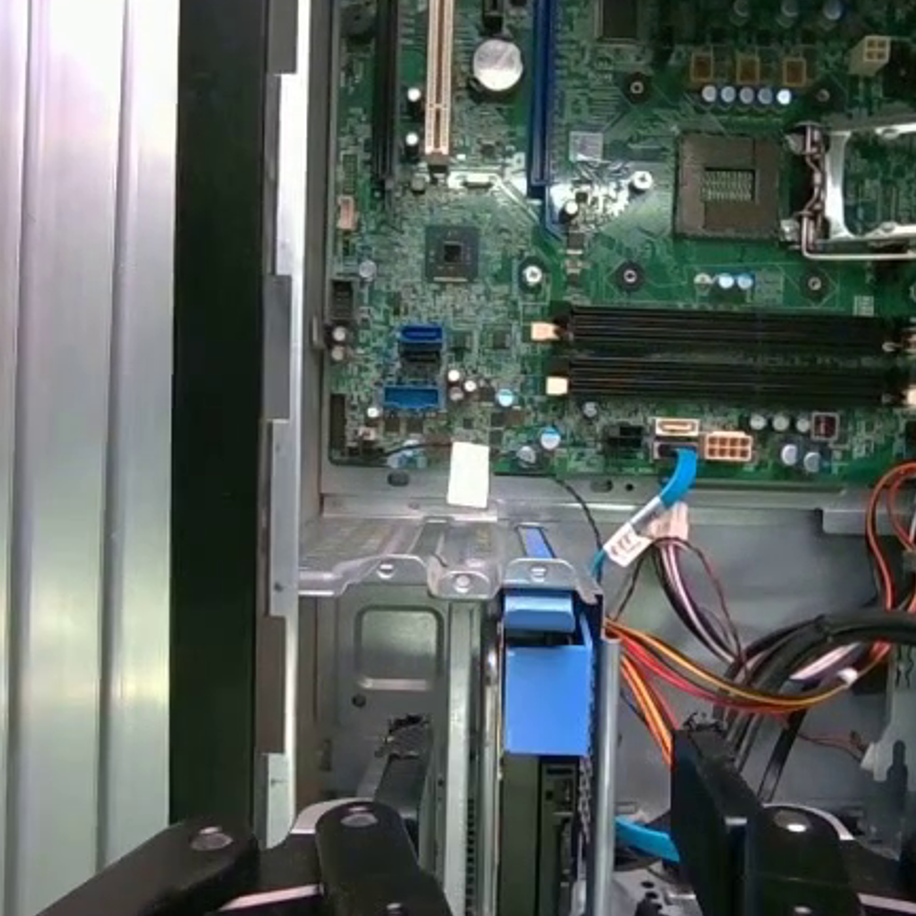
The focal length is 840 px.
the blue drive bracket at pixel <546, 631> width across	2 centimetres
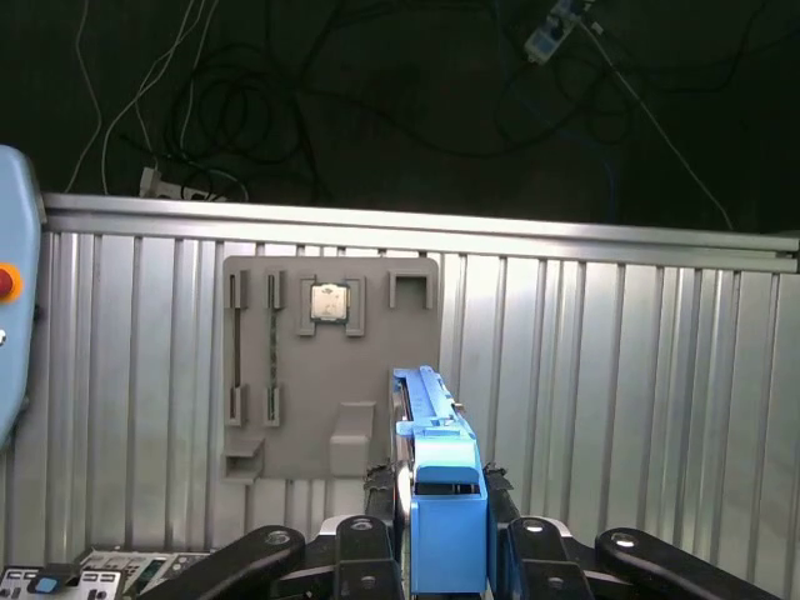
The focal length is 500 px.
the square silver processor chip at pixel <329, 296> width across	3 centimetres
